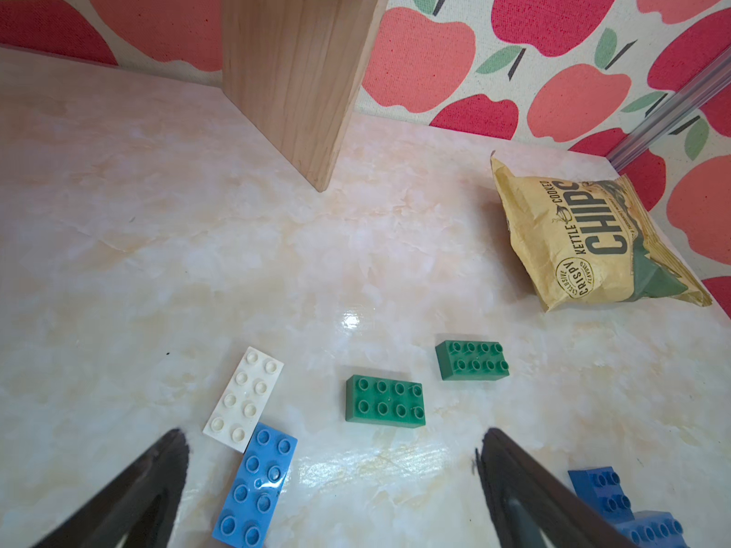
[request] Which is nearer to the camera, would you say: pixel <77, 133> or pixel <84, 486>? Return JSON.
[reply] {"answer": "pixel <84, 486>"}
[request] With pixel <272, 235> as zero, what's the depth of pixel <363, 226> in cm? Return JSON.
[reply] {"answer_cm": 5.2}
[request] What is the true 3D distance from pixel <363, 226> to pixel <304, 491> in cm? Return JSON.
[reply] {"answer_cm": 25.5}
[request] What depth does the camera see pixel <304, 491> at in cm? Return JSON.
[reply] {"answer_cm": 22.4}
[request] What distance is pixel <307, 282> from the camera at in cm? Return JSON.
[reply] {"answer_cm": 30.9}
